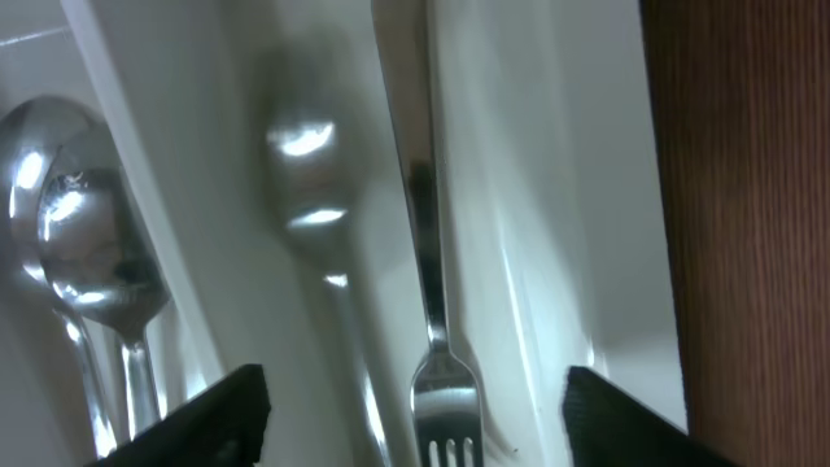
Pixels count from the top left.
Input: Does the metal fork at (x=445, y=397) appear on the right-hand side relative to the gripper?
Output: Yes
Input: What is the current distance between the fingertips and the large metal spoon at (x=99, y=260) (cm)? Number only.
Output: 11.3
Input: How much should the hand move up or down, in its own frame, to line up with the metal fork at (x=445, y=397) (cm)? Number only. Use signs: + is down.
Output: 5.3
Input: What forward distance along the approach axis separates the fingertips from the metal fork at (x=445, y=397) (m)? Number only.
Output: 0.048
